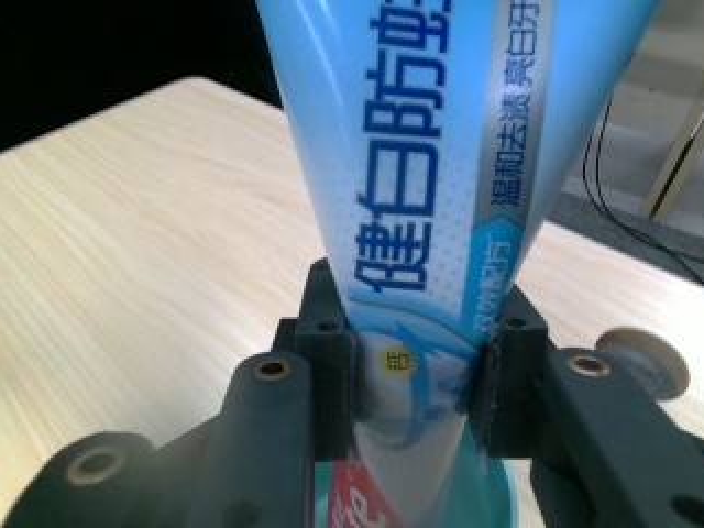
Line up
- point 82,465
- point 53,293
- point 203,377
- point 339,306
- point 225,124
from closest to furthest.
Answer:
point 82,465 < point 339,306 < point 203,377 < point 53,293 < point 225,124

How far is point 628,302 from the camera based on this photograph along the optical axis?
0.299m

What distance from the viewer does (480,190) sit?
66 mm

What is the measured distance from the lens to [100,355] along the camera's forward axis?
29.1cm

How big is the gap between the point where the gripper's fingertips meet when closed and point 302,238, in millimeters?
251

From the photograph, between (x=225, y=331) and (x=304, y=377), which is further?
(x=225, y=331)

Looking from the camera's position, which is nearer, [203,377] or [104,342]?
[203,377]

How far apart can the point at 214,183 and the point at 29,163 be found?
191mm

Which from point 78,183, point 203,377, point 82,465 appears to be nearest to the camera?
point 82,465

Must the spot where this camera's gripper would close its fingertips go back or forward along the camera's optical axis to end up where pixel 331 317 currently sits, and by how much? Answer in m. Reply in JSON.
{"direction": "back", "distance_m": 0.032}

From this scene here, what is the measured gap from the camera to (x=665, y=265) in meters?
1.204

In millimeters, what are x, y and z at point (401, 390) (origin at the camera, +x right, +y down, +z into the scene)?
(9, 22, 83)

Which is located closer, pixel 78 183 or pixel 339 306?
pixel 339 306

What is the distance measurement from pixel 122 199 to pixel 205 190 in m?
0.071

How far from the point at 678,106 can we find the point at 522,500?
4.037 ft

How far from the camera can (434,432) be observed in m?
0.088

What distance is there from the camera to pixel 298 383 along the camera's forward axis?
0.222 feet

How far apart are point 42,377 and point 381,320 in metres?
0.282

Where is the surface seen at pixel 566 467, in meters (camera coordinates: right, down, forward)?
(0.030, 0.029, 0.067)

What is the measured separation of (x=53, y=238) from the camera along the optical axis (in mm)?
373

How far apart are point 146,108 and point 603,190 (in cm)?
127.6

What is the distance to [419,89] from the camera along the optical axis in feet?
0.198

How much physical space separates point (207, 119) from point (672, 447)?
1.669 feet

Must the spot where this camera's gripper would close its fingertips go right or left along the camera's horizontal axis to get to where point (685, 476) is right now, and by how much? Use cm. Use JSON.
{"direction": "right", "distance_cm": 2.5}

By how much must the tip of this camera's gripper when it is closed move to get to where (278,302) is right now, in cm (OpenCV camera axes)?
(-5.8, 1.9, 20.1)

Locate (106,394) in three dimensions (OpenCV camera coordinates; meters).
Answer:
(-0.138, 0.074, 0.270)

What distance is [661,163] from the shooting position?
124.1 centimetres
